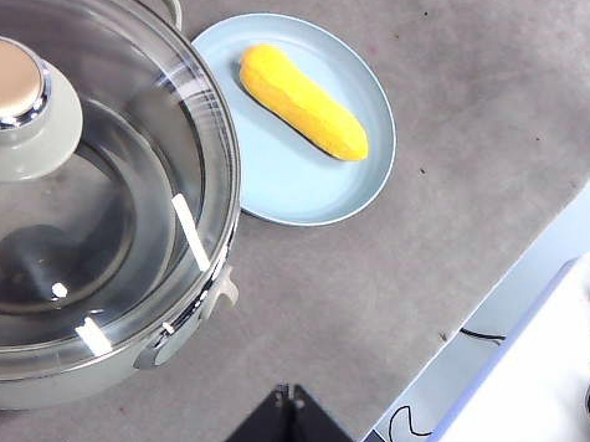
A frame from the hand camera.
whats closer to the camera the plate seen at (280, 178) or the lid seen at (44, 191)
Going with the lid.

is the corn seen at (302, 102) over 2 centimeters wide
yes

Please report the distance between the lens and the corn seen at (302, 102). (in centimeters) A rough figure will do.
Its depth is about 47 centimeters.

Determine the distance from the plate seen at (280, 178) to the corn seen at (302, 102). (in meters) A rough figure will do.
0.06 meters

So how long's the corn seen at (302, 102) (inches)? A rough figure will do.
Roughly 5 inches at its longest.

